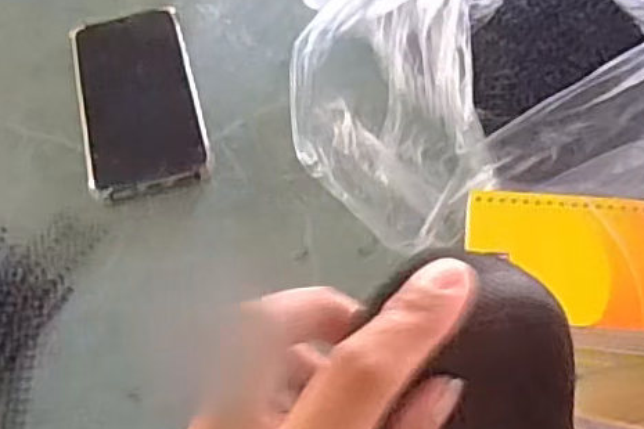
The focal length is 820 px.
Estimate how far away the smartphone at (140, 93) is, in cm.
57.3
